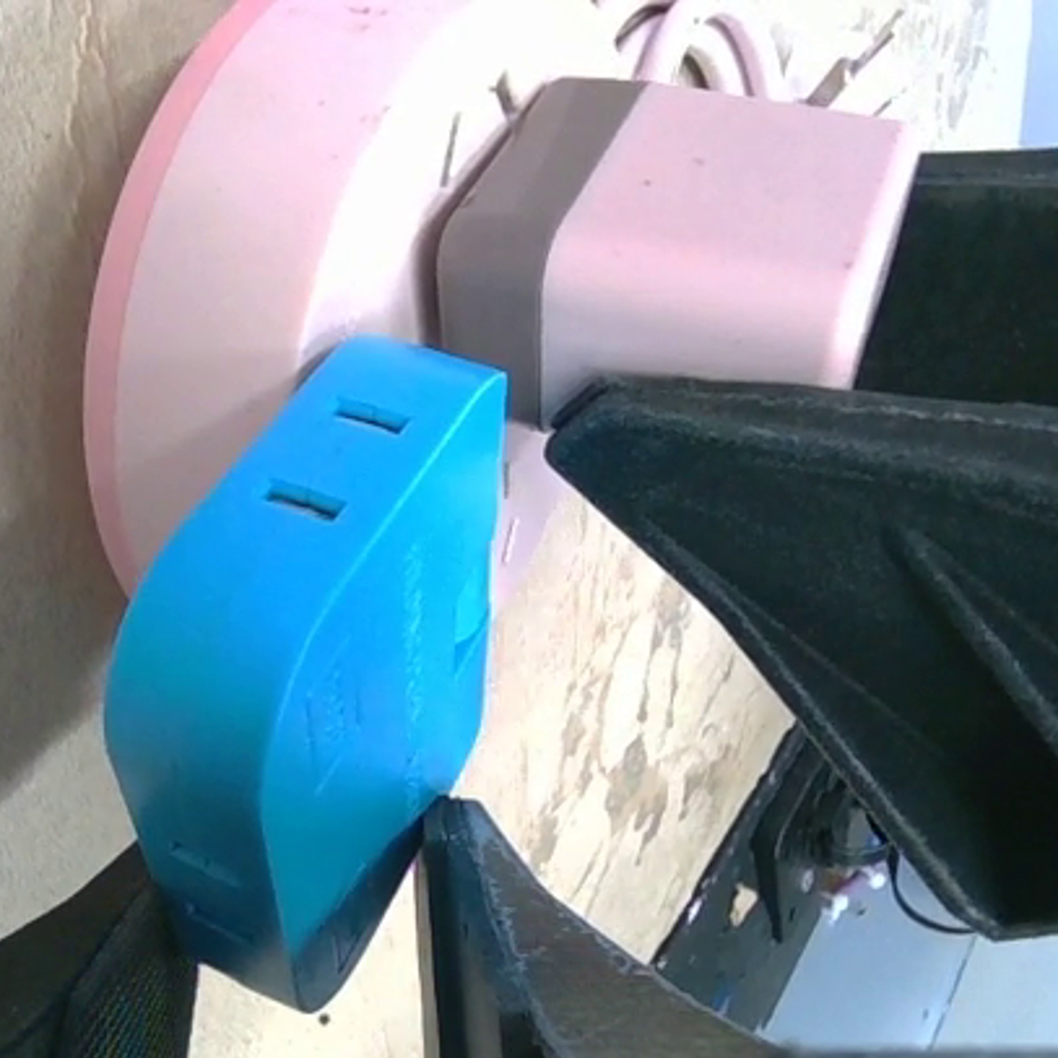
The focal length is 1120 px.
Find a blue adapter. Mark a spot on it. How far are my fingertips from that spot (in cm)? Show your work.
Where the fingertips would meet: pixel (323, 817), depth: about 14.8 cm
Blue adapter: pixel (300, 648), depth: about 8.7 cm
Forward = object depth - fingertip depth = 8.7 - 14.8 = -6.1 cm
Right of the fingertips: about 0.1 cm
Down from the fingertips: about -2.3 cm
Straight-line distance = sqrt(forward^2 + right^2 + down^2) = sqrt((-6.1)^2 + 0.1^2 + (-2.3)^2) = 6.5 cm
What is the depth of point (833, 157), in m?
0.118
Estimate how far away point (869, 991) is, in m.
0.640
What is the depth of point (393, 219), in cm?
11.7
